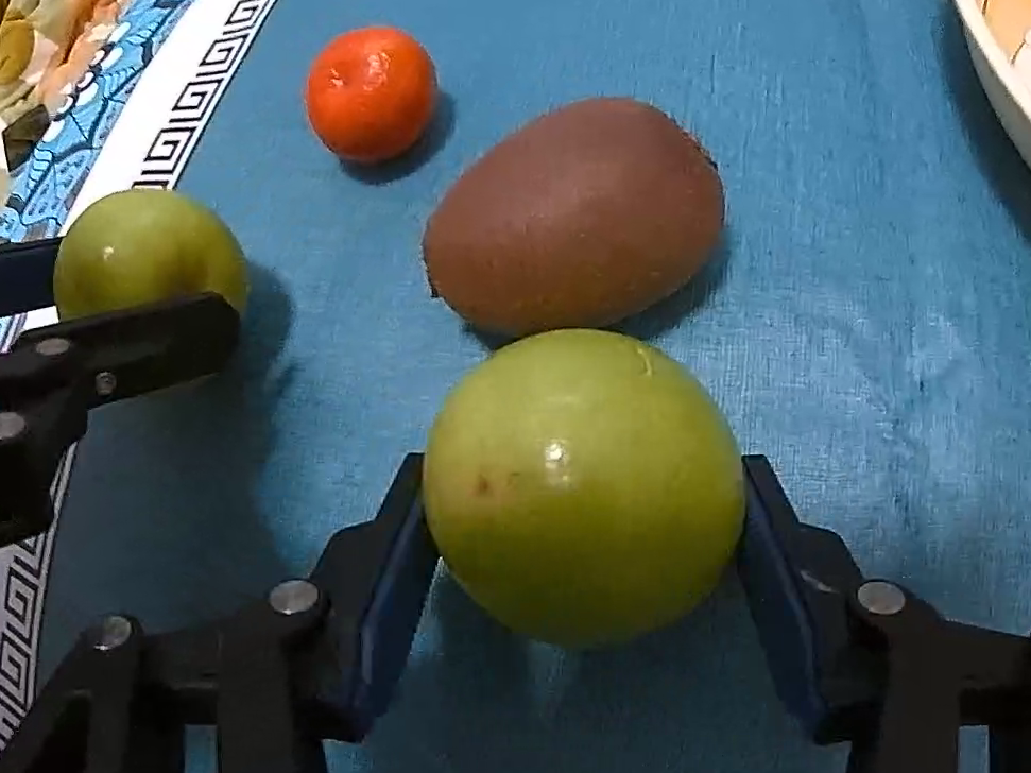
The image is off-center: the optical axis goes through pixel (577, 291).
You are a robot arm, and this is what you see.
Operator: What translation vector, in millimeters, points from the camera to the kiwi? Axes: x right, y down, z forward.
Robot: (2, -18, 123)
